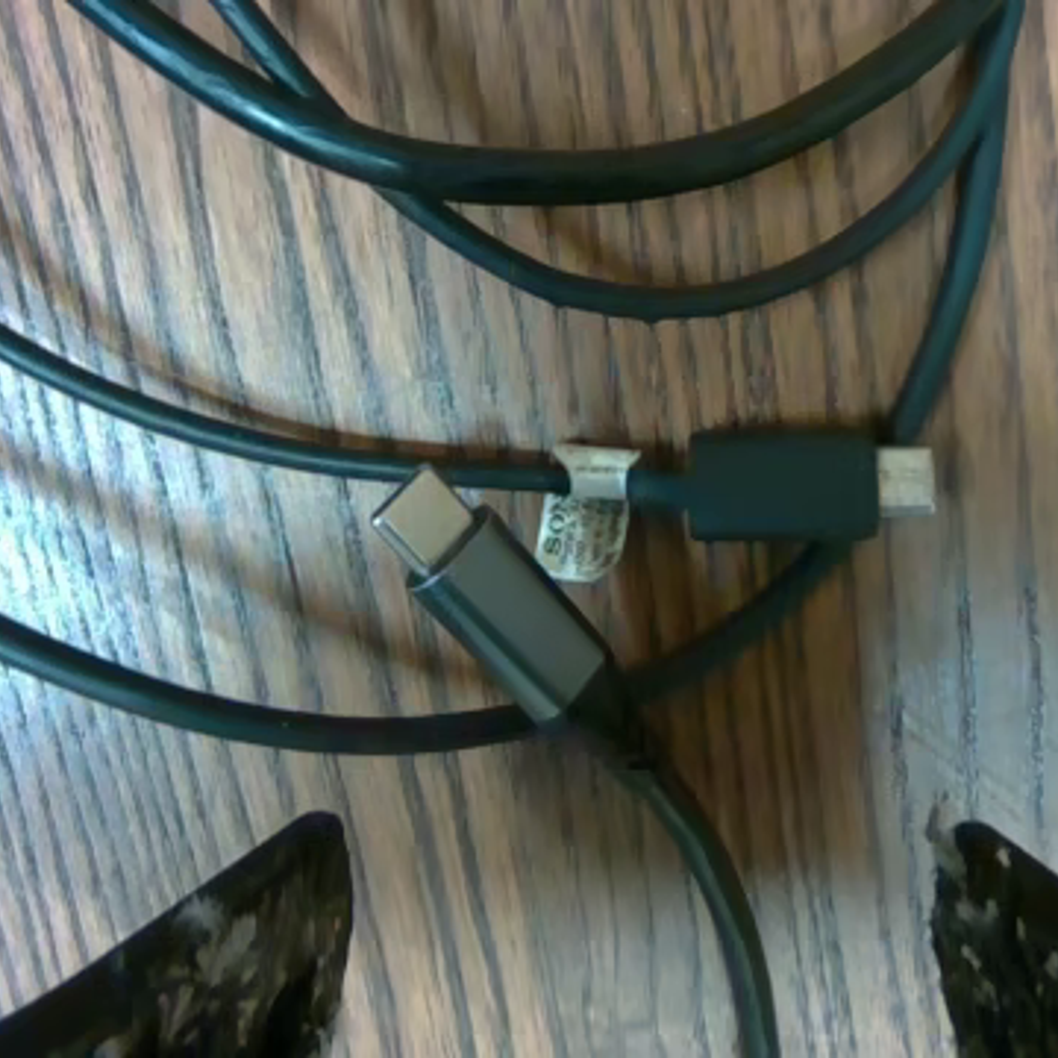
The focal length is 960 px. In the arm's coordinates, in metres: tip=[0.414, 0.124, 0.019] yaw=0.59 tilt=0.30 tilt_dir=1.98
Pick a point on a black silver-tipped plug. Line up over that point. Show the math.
Black silver-tipped plug: at (815, 480)
Going straight down, the gripper lands at: (634, 776)
Gap right in the image ~ 0.020 m
Gap up in the image ~ 0.037 m
Image right, in the arm's axes = (cos(yaw), sin(yaw)) = (cos(0.59), sin(0.59)) = (0.831, 0.556)
Image up, in the arm's axes = (-sin(yaw), cos(yaw)) = (-0.556, 0.831)
Move = gap right * image right + gap up * image up = 0.020 * (0.831, 0.556) + 0.037 * (-0.556, 0.831) = (-0.004, 0.042) m
Goal = tip + move = (0.414, 0.124) + (-0.004, 0.042) = (0.410, 0.166) m
Distance to move = sqrt((-0.004)**2 + 0.042**2) = 0.042 m
Lined up already (within 0.02 m)? 0.042 >= 0.02, so no
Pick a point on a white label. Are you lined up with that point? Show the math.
White label: at (592, 506)
Going straight down, the gripper lands at: (634, 776)
Gap right in the image ~ -0.005 m
Gap up in the image ~ 0.034 m
Image right, in the arm's axes = (cos(yaw), sin(yaw)) = (cos(0.59), sin(0.59)) = (0.831, 0.556)
Image up, in the arm's axes = (-sin(yaw), cos(yaw)) = (-0.556, 0.831)
Move = gap right * image right + gap up * image up = -0.005 * (0.831, 0.556) + 0.034 * (-0.556, 0.831) = (-0.023, 0.025) m
Goal = tip + move = (0.414, 0.124) + (-0.023, 0.025) = (0.391, 0.149) m
Distance to move = sqrt((-0.023)**2 + 0.025**2) = 0.034 m
Lined up (within 0.02 m)? 0.034 >= 0.02, so no
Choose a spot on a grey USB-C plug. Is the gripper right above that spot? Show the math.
Grey USB-C plug: at (489, 601)
Going straight down, the gripper lands at: (634, 776)
Gap right in the image ~ -0.016 m
Gap up in the image ~ 0.024 m
Image right, in the arm's axes = (cos(yaw), sin(yaw)) = (cos(0.59), sin(0.59)) = (0.831, 0.556)
Image up, in the arm's axes = (-sin(yaw), cos(yaw)) = (-0.556, 0.831)
Move = gap right * image right + gap up * image up = -0.016 * (0.831, 0.556) + 0.024 * (-0.556, 0.831) = (-0.027, 0.011) m
Goal = tip + move = (0.414, 0.124) + (-0.027, 0.011) = (0.387, 0.135) m
Distance to move = sqrt((-0.027)**2 + 0.011**2) = 0.029 m
Lined up (within 0.02 m)? 0.029 >= 0.02, so no
